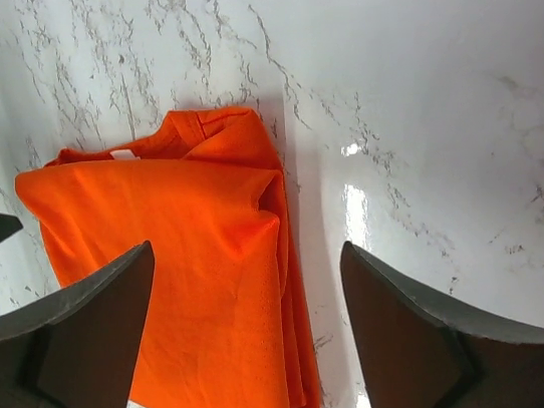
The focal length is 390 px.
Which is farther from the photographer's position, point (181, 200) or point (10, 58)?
point (10, 58)

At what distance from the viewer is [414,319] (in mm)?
86

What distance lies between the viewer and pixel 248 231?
0.19m

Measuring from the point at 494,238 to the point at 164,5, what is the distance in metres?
0.21

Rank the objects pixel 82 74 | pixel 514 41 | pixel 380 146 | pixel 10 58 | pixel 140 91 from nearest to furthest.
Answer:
pixel 514 41
pixel 380 146
pixel 140 91
pixel 82 74
pixel 10 58

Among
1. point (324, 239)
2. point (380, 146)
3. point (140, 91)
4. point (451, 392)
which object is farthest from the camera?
point (140, 91)

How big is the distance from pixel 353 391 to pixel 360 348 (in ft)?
0.38

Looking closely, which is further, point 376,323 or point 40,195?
point 40,195

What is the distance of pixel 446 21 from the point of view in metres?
0.15

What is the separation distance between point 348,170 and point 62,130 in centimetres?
24.9

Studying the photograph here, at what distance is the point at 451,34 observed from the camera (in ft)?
0.51

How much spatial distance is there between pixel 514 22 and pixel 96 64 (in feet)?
0.82

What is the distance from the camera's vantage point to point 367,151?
18.4cm

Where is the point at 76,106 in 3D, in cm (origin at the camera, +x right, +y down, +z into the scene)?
(-15.2, -7.6, 29.6)

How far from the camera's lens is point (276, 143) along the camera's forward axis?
0.686 feet

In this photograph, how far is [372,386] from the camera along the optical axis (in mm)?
116

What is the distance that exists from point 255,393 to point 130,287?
0.13m

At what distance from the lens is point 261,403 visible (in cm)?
21.9

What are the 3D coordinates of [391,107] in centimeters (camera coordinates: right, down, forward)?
(5.2, -4.2, 17.3)

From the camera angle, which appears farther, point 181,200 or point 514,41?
point 181,200

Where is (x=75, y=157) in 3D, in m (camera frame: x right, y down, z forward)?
(-0.155, -0.036, 0.301)

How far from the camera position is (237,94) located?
21.4 centimetres

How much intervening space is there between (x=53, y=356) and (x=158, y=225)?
16.4cm
